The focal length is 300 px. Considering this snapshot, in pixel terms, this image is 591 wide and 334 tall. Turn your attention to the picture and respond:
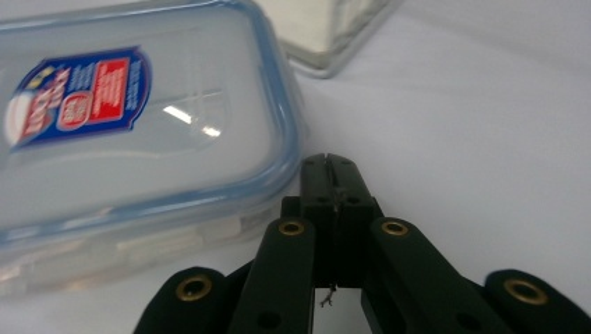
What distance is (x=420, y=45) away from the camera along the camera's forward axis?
0.176 metres

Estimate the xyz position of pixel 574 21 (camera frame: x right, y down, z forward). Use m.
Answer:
(0.173, -0.090, 0.187)

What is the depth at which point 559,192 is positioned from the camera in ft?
0.423

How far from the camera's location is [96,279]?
0.110 m

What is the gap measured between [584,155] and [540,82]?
0.150 ft

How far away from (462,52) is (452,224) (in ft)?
0.356

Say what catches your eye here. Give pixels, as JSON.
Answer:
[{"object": "clear plastic container", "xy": [131, 131]}]

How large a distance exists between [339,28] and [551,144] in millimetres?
120

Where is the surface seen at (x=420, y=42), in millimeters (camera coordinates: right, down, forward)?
(74, -73, 177)

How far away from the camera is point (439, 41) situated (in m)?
0.178

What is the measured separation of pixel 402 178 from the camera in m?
0.132

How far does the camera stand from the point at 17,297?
107mm

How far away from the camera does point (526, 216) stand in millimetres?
123

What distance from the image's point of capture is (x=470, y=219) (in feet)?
0.402

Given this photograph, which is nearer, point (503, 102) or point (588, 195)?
point (588, 195)

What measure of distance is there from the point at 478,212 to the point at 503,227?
0.034ft

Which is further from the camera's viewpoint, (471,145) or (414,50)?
(414,50)

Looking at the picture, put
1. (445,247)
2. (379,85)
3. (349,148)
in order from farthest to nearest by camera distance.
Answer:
(379,85) → (349,148) → (445,247)
